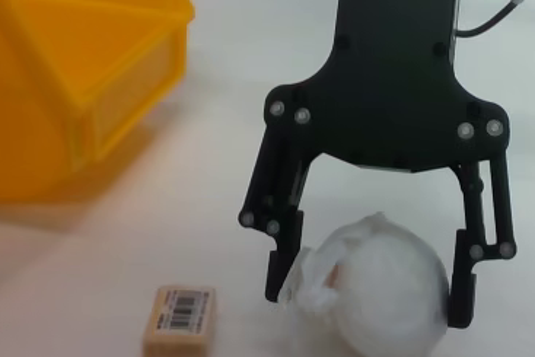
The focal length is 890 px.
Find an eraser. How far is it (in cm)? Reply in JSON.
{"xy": [178, 334], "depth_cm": 31.8}
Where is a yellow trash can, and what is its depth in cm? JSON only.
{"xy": [45, 12], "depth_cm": 49.8}
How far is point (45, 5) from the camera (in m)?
0.50
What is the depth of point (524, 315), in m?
0.36
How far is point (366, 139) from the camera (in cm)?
29.8
